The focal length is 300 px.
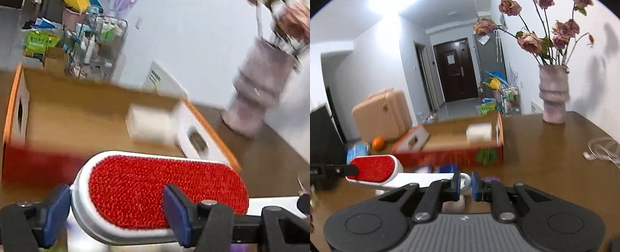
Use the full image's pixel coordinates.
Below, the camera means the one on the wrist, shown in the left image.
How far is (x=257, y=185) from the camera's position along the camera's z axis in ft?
1.78

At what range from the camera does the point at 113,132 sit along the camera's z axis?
51.4 centimetres

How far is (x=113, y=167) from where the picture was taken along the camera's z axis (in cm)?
16.1

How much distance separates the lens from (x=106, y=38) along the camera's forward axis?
1966 millimetres

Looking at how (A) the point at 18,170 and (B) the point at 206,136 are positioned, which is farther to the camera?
(B) the point at 206,136

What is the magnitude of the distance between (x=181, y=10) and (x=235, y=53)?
0.53m

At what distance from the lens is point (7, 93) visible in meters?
0.49

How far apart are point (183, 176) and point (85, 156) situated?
0.553 feet

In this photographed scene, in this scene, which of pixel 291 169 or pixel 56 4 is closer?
pixel 291 169

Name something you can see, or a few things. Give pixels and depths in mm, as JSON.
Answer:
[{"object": "open red cardboard box", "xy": [41, 163], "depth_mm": 306}]

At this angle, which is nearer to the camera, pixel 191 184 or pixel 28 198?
pixel 191 184

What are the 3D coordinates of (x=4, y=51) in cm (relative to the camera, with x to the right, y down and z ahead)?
(-141.8, -71.2, 248.2)

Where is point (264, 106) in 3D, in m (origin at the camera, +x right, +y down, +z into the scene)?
(0.275, -0.047, 0.703)

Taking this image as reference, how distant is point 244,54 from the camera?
3.530 ft

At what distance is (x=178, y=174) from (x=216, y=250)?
0.10m

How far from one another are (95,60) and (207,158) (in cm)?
180.9

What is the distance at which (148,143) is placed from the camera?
0.52m

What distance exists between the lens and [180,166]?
0.18 m
